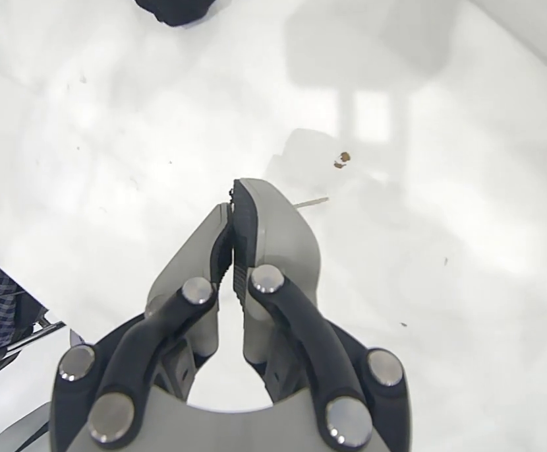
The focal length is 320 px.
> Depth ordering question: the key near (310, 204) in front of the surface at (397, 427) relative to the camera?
no
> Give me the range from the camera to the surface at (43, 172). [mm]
235 mm
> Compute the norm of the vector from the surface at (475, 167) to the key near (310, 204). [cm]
8.5 cm
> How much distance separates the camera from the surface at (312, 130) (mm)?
169 mm
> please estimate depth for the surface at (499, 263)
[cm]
17.3 cm
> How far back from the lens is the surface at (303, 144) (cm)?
17.4 cm
